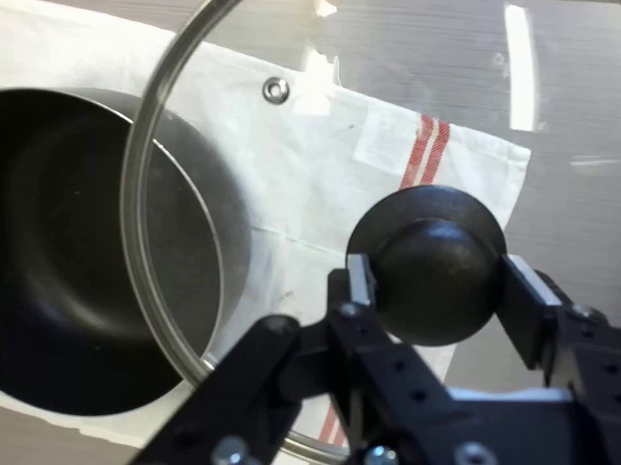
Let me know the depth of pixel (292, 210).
Somewhere near 16.4 in.
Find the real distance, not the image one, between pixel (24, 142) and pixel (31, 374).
Best guess: 7.4 in.
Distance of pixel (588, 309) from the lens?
Around 4.8 in.
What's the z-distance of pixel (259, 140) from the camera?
15.9 in or so.
